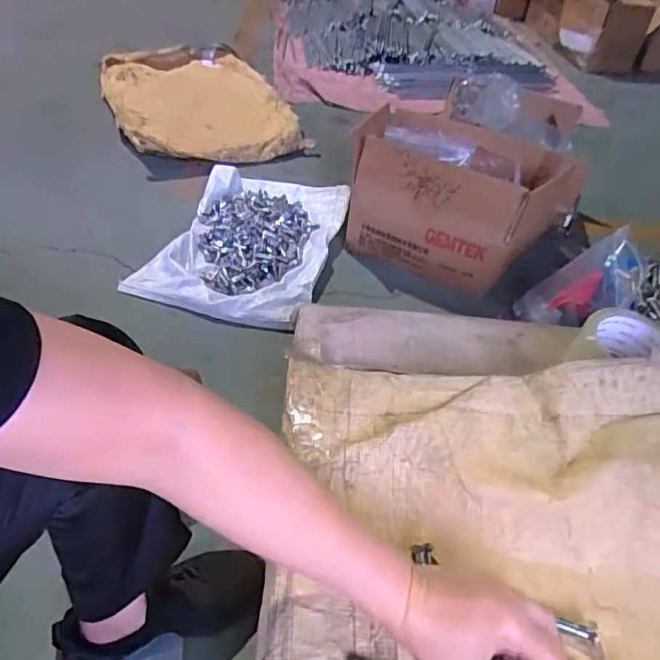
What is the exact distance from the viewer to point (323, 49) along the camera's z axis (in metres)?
2.41

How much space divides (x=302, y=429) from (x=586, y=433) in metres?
0.27

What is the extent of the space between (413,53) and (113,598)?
2.34 meters

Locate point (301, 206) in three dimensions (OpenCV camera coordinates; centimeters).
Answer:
(-7.4, -32.1, 138.1)

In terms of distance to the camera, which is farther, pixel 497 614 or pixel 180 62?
pixel 180 62

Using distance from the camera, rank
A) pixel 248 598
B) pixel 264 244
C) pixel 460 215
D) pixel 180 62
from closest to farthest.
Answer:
1. pixel 248 598
2. pixel 460 215
3. pixel 264 244
4. pixel 180 62

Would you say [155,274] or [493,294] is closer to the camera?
[155,274]

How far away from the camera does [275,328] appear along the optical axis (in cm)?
104.9

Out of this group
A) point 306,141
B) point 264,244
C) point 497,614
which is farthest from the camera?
point 306,141

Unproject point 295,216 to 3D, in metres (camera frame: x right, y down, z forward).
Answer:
(-0.086, -0.282, 1.324)

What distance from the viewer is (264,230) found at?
1.22m

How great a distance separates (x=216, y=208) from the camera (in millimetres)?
1309

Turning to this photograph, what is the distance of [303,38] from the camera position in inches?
97.51

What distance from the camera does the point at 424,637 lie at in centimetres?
34.8

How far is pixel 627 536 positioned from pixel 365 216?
85.7 centimetres

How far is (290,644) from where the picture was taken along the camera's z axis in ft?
1.23

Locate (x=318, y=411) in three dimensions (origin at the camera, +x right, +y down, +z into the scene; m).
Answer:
(-0.011, 0.078, 0.510)

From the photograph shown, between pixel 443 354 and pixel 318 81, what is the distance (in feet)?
6.12

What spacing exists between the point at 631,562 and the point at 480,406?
17.4 cm

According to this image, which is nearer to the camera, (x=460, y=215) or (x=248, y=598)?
(x=248, y=598)

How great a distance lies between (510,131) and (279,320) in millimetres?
705

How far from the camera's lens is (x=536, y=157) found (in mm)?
1168

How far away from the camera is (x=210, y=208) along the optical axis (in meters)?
1.31
